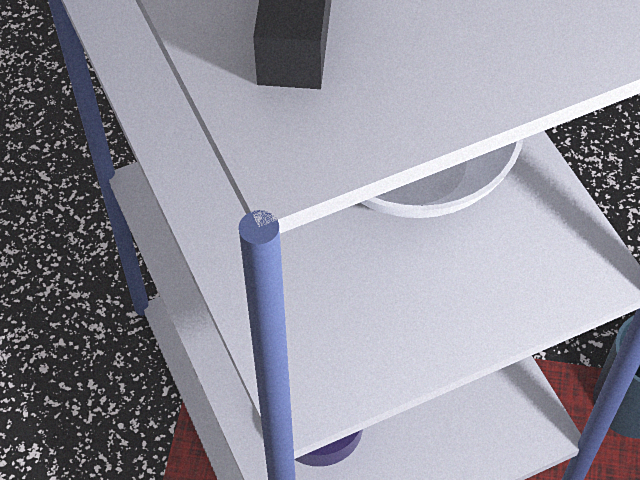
Input: Say which is nearer to the lens: point column 610, row 442 or point column 161, row 39.
Output: point column 161, row 39
Input: How far apart, point to point, are point column 610, row 442 and point column 333, row 252? (Unit: millimetres) Number only.
Output: 477
Input: I need the actual distance from point column 623, row 105 to point column 218, row 440, not the on-screen one. (Unit: millimetres) Number only.
Output: 533
